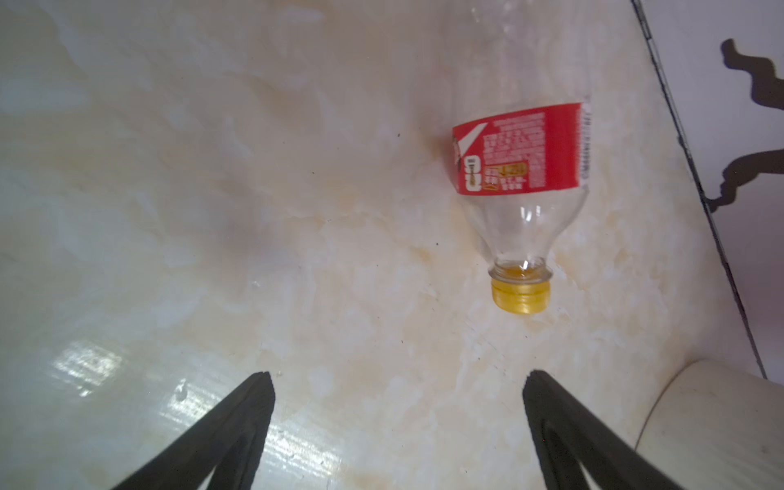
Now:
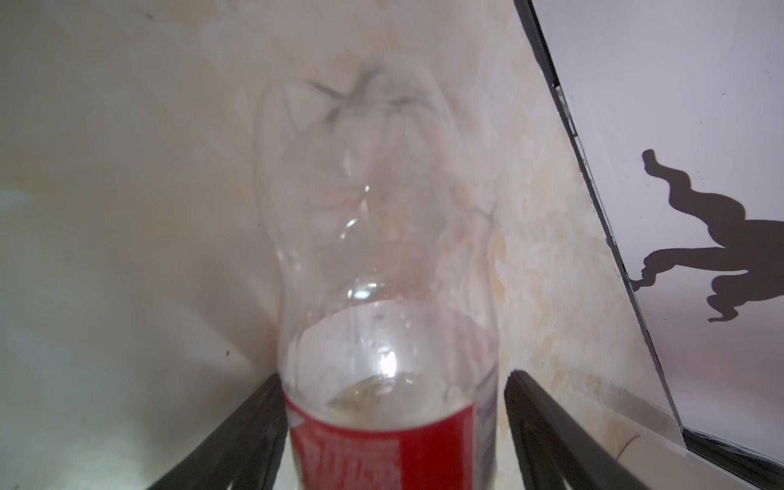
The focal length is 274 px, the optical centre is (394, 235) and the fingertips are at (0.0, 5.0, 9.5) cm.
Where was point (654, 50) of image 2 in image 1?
out of view
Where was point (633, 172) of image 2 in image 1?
[710, 69]
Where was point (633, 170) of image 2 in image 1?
[711, 66]
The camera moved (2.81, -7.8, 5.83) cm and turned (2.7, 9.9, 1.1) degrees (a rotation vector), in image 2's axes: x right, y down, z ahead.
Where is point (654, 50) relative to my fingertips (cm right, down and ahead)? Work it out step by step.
In image 1: out of view, so can't triangulate
Depth ≈ 16.3 cm
Right of the camera ≈ 15.6 cm
Down from the camera ≈ -10.3 cm
Offset = (right, down, depth) − fingertips = (15.6, -10.3, 16.3) − (0.0, 5.0, 9.5) = (15.6, -15.3, 6.8) cm
Between the fingers? no
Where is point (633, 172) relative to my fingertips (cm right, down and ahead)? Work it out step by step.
In image 1: (710, 69)
Lens distortion: small, but non-square pixels can throw off triangulation
Depth ≈ 22.4 cm
Right of the camera ≈ 19.6 cm
Down from the camera ≈ -4.8 cm
Offset = (right, down, depth) − fingertips = (19.6, -4.8, 22.4) − (0.0, 5.0, 9.5) = (19.6, -9.8, 12.9) cm
Between the fingers? no
